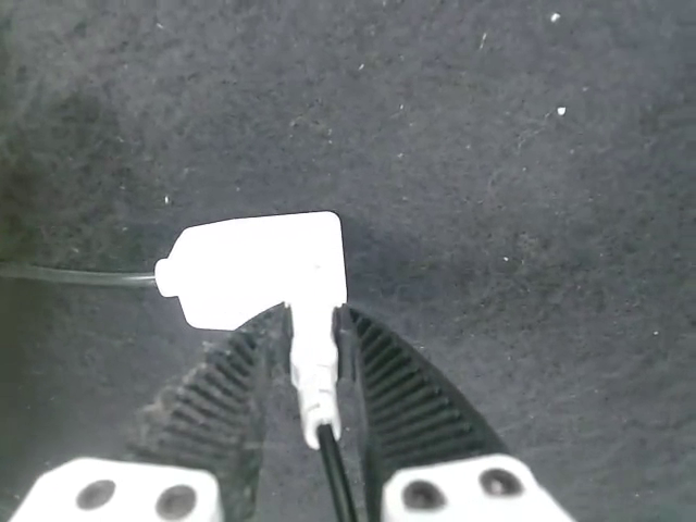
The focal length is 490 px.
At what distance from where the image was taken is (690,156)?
0.417ft

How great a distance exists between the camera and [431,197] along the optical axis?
138 mm

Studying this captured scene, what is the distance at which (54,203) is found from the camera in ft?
0.488

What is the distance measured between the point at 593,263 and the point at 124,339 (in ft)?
0.513

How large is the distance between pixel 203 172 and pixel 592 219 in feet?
0.359

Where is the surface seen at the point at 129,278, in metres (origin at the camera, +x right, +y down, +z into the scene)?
(-0.069, 0.008, 0.162)

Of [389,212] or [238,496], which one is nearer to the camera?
[238,496]

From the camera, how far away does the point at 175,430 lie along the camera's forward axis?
0.087m

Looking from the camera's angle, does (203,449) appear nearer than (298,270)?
Yes

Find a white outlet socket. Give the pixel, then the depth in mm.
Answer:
[262, 266], 140 mm

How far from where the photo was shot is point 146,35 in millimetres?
121

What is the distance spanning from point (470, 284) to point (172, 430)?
0.098m

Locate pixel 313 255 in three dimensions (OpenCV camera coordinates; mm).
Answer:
(-8, 0, 139)

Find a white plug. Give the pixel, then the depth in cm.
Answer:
[317, 375], 11.8 cm

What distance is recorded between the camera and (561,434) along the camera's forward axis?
0.601 feet

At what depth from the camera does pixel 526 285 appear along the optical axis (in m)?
0.151

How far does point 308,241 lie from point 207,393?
0.055 meters

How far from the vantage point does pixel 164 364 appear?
18.1 cm

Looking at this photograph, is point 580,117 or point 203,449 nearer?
point 203,449
